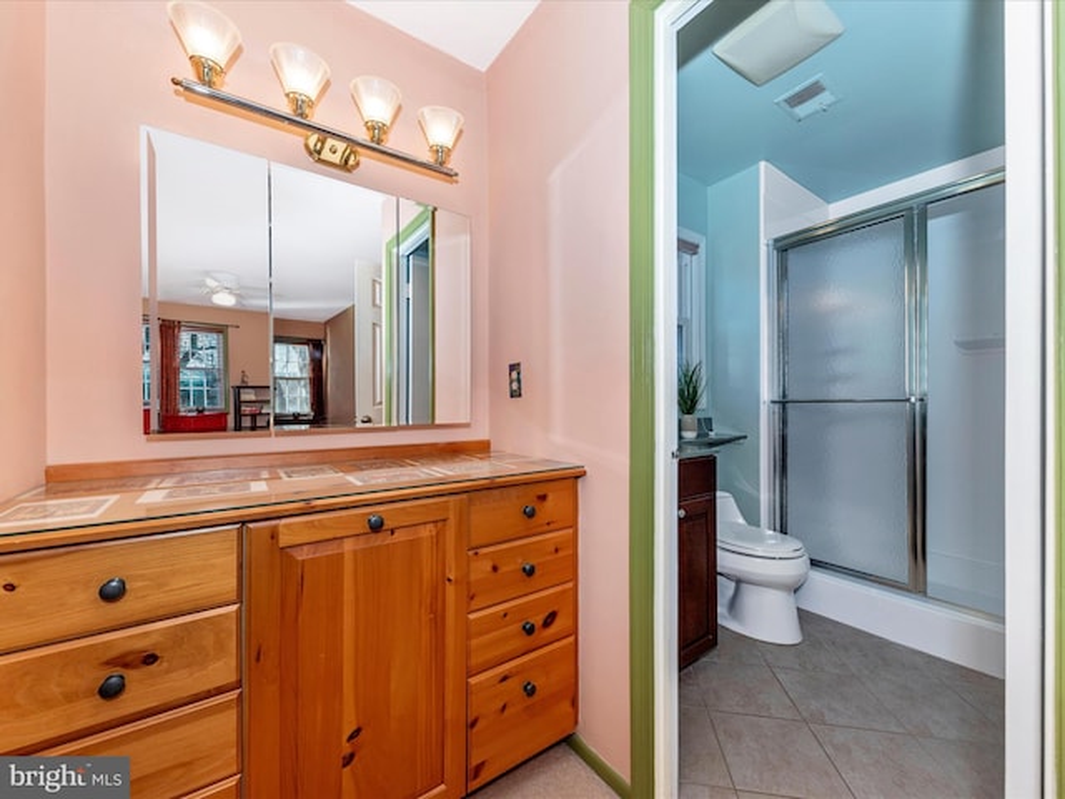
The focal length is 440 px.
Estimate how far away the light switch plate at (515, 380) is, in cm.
168.7
